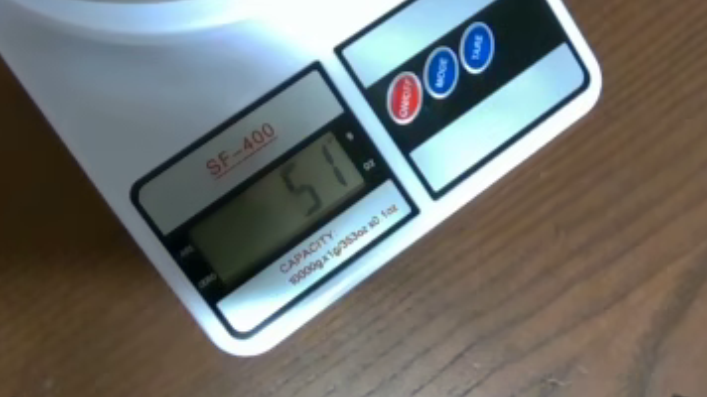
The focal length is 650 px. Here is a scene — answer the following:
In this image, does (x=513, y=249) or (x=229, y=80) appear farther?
(x=513, y=249)

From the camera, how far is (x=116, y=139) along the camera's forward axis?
183 mm

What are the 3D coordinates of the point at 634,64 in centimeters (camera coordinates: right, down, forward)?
(10.1, -4.8, 23.4)

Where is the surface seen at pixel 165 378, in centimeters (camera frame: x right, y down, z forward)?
(-5.8, 5.6, 19.7)

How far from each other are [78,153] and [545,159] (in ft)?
0.492

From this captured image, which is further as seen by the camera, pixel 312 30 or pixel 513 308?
pixel 513 308

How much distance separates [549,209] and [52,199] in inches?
6.37

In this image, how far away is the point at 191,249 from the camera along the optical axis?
0.186 m

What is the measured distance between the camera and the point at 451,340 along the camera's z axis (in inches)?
8.34

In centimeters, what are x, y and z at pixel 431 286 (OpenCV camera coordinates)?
(2.6, 3.0, 21.3)

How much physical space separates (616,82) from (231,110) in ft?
0.452

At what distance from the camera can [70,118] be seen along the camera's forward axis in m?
0.182

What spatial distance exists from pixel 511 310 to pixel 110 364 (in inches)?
5.11

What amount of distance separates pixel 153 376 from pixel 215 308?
33 millimetres

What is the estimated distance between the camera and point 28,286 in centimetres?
19.4

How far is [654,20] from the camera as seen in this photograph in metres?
0.238

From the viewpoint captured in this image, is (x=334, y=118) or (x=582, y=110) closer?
(x=334, y=118)

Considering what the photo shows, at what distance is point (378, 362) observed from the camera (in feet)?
0.680

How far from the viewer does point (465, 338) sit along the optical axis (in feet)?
0.697

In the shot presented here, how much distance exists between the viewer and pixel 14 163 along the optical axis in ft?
0.649

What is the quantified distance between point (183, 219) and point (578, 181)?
0.134 m
